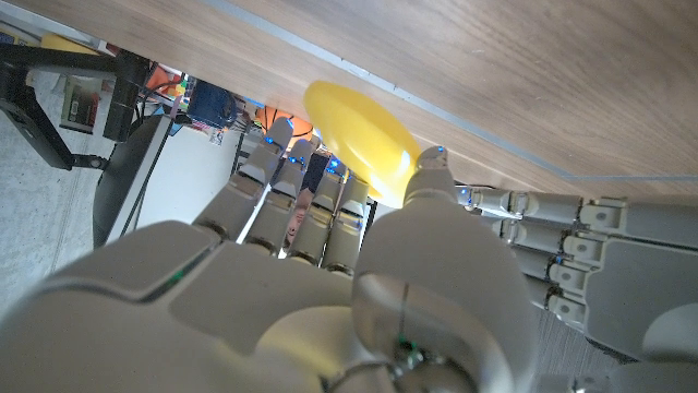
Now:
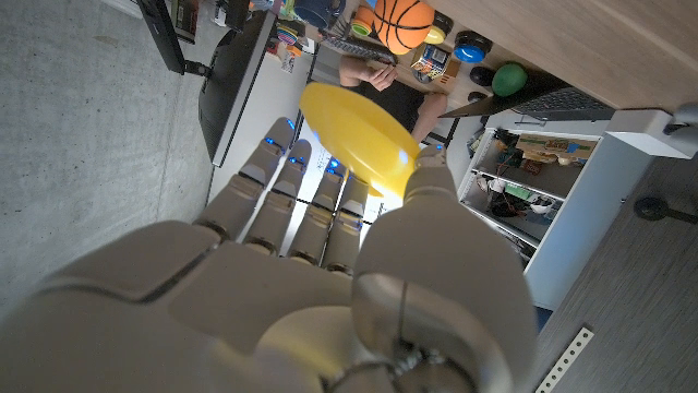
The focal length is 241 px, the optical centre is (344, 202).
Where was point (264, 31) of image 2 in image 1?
[159, 130]
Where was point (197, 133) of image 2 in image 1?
hidden
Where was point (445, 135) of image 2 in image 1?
hidden
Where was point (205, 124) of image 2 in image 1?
[93, 222]
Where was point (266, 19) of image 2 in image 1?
[161, 121]
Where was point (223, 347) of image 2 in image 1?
on the gripper
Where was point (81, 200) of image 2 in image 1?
out of view
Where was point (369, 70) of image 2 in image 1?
hidden
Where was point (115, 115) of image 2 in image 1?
out of view
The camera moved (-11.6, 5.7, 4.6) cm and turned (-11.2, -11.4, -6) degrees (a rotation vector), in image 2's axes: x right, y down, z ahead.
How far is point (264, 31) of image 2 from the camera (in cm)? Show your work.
In image 1: (159, 130)
Lens distortion: small, but non-square pixels can throw off triangulation
Estimated depth ≈ 56.3 cm
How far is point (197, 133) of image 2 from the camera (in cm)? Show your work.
In image 1: hidden, so can't triangulate
Estimated depth ≈ 165.6 cm
